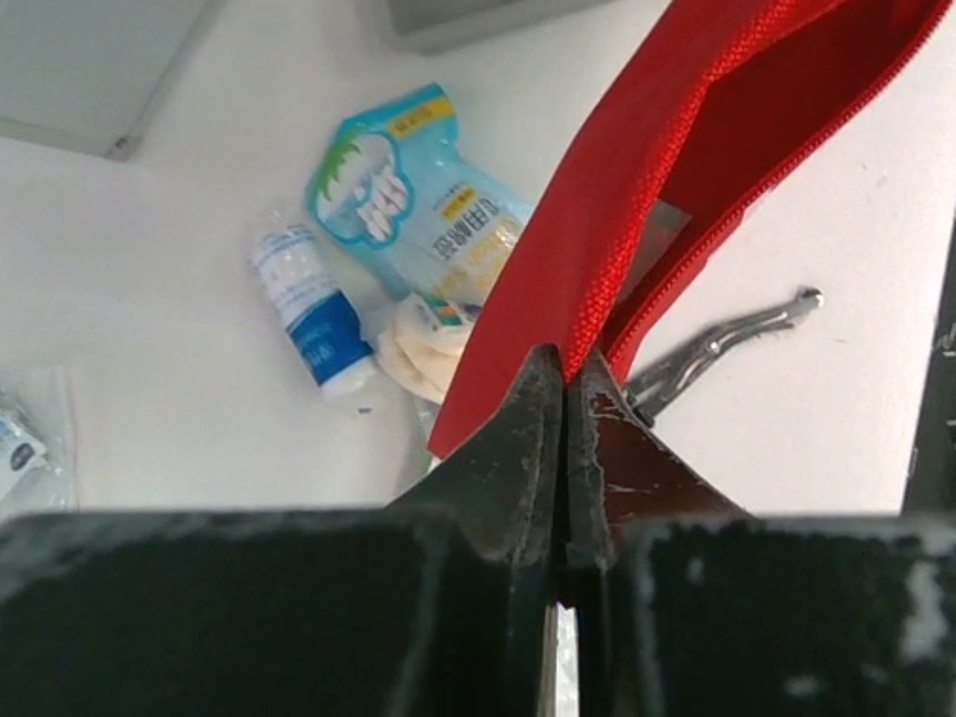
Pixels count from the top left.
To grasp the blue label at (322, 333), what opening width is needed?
about 1.2 inches
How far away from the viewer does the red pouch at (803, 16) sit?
about 5.6 inches
